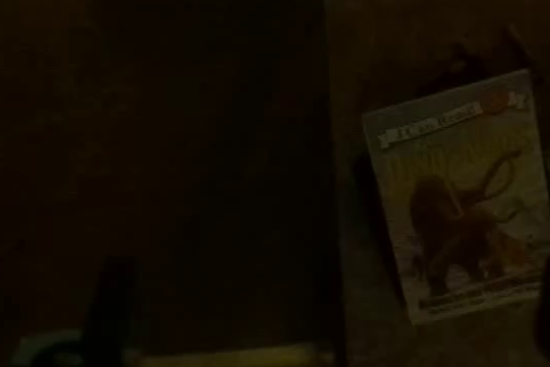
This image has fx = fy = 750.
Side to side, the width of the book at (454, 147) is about 15.2 centimetres.
